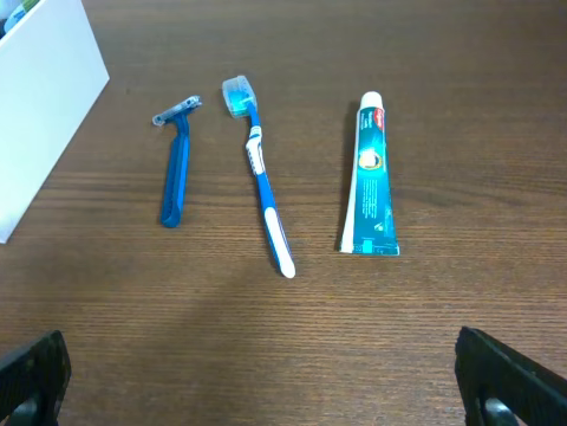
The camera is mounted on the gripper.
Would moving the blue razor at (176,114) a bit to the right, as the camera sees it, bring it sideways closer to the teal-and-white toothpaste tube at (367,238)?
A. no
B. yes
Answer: B
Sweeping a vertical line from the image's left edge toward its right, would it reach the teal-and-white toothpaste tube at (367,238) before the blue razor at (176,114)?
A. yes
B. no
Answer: B
